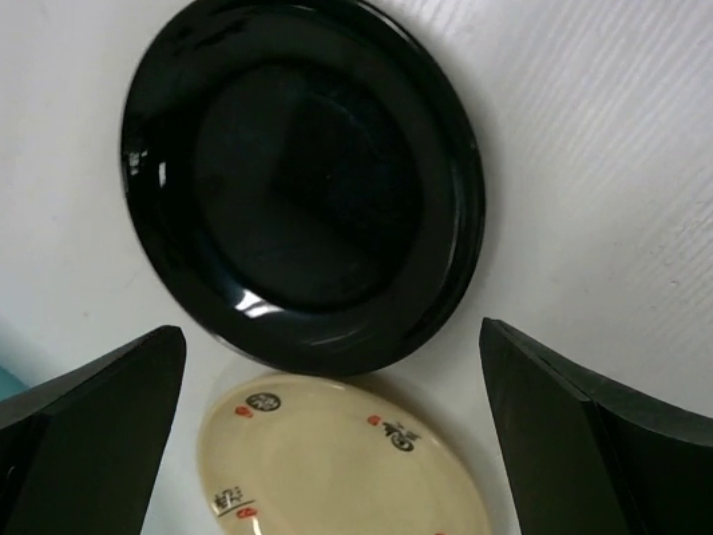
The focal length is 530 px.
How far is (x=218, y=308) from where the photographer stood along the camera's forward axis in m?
0.233

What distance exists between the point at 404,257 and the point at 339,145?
0.049 meters

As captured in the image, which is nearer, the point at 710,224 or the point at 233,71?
the point at 710,224

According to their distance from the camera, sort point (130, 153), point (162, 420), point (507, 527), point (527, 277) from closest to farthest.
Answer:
point (162, 420) → point (527, 277) → point (130, 153) → point (507, 527)

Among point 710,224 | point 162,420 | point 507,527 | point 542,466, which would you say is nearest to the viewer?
point 542,466

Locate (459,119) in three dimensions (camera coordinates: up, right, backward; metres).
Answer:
(0.048, 0.033, -0.171)

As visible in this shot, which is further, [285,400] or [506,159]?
[285,400]

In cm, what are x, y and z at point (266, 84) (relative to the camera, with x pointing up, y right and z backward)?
(6.8, -3.3, -19.5)

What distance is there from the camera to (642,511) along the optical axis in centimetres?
6.7

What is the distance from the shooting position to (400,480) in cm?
24.8

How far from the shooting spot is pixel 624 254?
179mm

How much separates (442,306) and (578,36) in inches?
3.90

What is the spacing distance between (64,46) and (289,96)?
0.114 m

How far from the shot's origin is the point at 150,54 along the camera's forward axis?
194 mm

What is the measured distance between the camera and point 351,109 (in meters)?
0.189

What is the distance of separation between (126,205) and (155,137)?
0.034 metres

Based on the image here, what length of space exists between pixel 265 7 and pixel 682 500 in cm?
17.4

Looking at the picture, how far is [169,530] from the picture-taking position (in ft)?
1.099

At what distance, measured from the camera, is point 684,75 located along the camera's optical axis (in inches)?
6.11

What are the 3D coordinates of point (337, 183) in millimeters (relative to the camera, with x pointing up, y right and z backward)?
(32, -7, -202)

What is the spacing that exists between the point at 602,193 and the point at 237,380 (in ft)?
0.610

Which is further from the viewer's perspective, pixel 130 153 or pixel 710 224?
pixel 130 153

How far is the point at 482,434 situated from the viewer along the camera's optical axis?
8.85 inches
